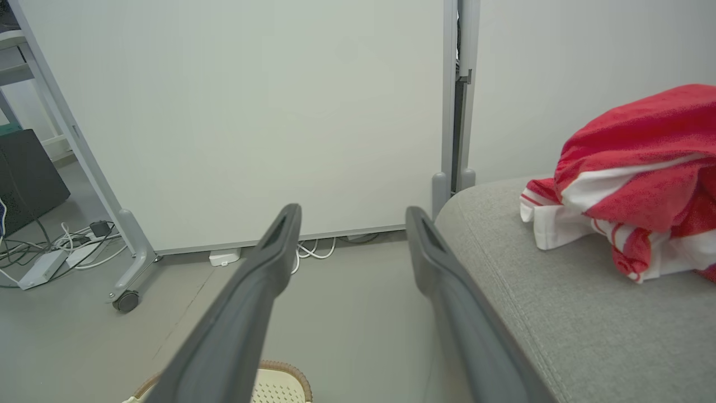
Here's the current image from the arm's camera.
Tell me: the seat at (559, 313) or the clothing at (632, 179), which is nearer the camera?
Between the seat at (559, 313) and the clothing at (632, 179), the one more in the foreground is the clothing.

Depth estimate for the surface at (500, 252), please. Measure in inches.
Seen from the camera, the surface at (500, 252) lies at a depth of 12.4 in.

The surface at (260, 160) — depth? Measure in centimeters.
The distance between the lens and the surface at (260, 160) is 74.3 cm.

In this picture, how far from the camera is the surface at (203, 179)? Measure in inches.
The surface at (203, 179) has a depth from the camera of 30.3 in.

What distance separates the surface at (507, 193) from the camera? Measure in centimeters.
The depth of the surface at (507, 193) is 40.8 cm.

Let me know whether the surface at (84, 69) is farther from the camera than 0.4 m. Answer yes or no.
yes

